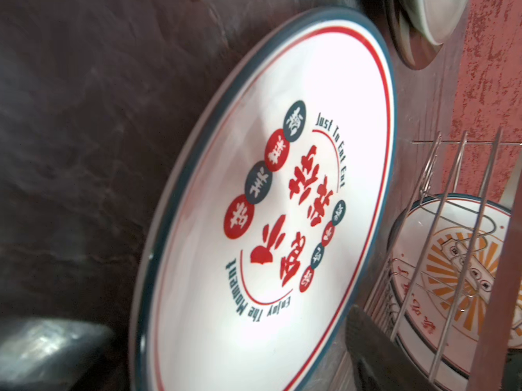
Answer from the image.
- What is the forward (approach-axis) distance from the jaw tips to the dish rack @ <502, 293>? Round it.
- Approximately 7 centimeters.
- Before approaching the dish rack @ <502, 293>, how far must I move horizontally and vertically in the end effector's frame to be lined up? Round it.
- It's 18 centimeters to the right and 7 centimeters down in the gripper's frame.
